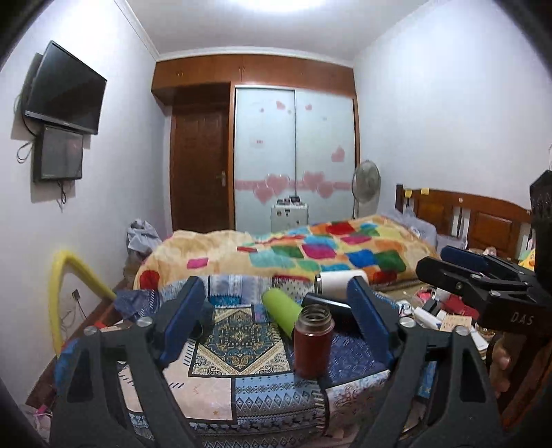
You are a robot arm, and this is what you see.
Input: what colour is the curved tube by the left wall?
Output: yellow
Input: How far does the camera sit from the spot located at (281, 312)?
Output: 415 mm
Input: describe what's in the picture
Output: A bedroom with a bed under a multicoloured cover, several bottle-like objects on patterned cloth in front of it, a wardrobe behind, and black gripper fingers in the foreground.
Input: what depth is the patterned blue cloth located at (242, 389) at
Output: 254 mm
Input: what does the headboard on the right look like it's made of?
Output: It looks like it's made of brown wood.
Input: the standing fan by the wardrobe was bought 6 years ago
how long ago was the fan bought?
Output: 6 years ago
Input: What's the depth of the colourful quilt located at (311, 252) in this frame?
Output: 999 mm
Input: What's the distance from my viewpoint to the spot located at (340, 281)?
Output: 505 mm
